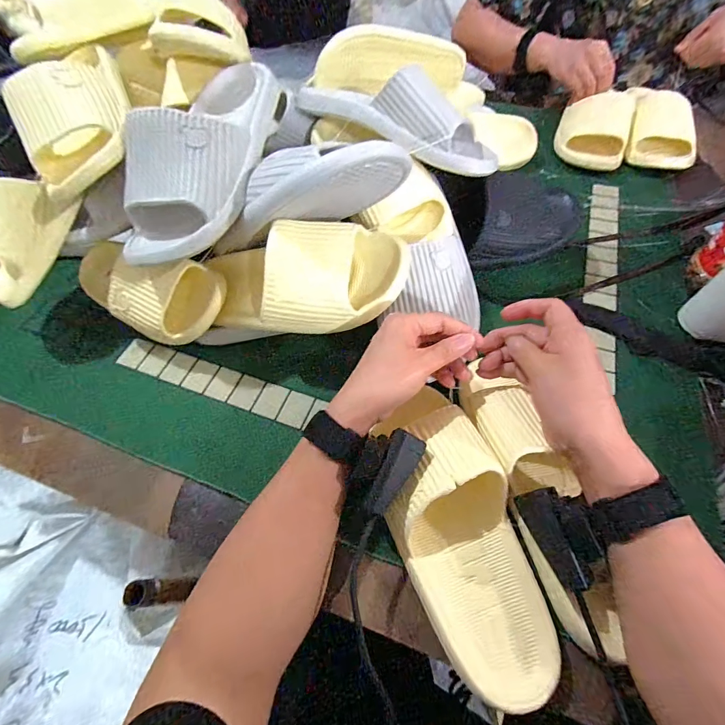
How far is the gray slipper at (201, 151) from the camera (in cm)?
40.8
